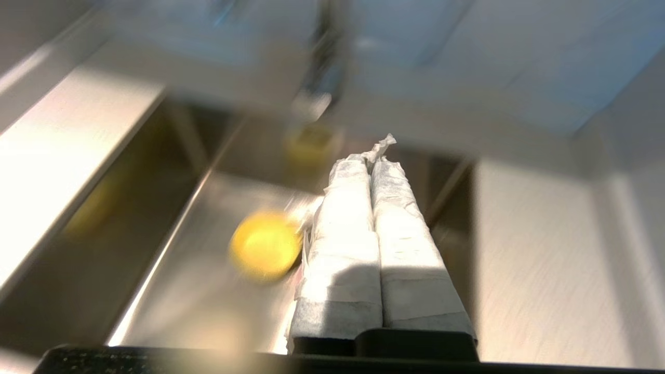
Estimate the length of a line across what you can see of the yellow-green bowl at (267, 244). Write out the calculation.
Physical span ≈ 12.0 cm
Opposite edges: (236, 229), (296, 259)
Span in the image = √((296 − 236)² + (259 − 229)²) = 67 px
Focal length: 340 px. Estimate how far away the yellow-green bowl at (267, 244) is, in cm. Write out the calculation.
Distance from the camera = focal length × physical span ÷ span in the image = 340 × 12.0 ÷ 67 = 60.9 cm
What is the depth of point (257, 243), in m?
0.60
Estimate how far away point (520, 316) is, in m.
0.36
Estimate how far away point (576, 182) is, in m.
0.47
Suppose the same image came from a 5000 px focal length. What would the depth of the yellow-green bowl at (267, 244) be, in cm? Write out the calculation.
Distance from the camera = focal length × physical span ÷ span in the image = 5000 × 12.0 ÷ 67 = 895.5 cm
